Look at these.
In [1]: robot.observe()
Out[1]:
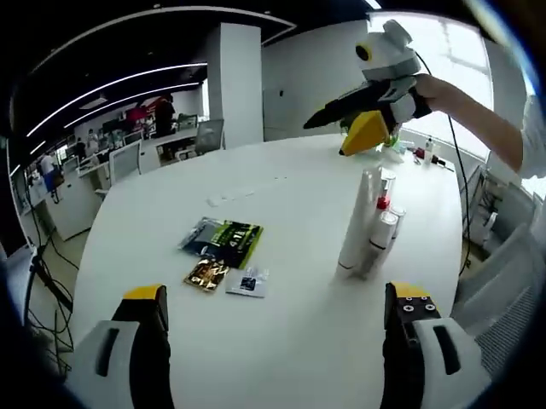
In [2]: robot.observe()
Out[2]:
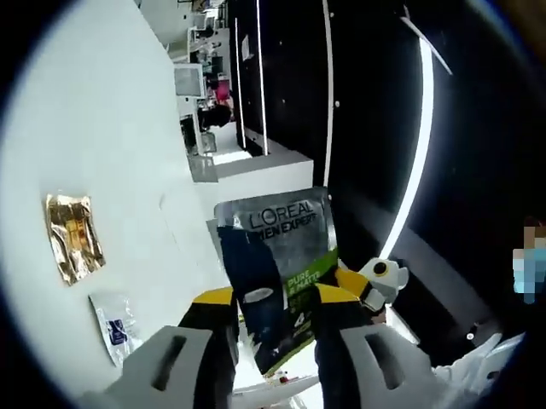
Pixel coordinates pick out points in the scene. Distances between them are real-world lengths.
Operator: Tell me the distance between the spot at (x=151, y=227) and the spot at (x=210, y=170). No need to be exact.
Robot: 197 centimetres
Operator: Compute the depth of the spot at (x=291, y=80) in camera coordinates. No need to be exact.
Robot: 300 centimetres
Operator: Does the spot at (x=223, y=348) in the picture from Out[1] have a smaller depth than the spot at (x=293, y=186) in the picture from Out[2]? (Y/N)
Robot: Y
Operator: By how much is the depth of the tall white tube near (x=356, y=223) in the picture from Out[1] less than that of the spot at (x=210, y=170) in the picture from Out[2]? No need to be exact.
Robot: 186 centimetres
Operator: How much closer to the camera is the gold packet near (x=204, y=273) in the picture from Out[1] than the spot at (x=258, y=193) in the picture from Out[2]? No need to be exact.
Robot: 288 centimetres
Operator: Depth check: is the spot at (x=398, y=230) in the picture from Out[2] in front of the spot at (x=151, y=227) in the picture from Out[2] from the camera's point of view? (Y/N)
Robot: N
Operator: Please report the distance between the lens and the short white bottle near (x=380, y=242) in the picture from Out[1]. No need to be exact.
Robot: 21 centimetres
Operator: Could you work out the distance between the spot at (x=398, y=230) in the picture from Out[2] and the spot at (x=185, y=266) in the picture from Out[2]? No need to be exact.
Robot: 210 centimetres
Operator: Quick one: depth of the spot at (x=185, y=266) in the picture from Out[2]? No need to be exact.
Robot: 37 centimetres
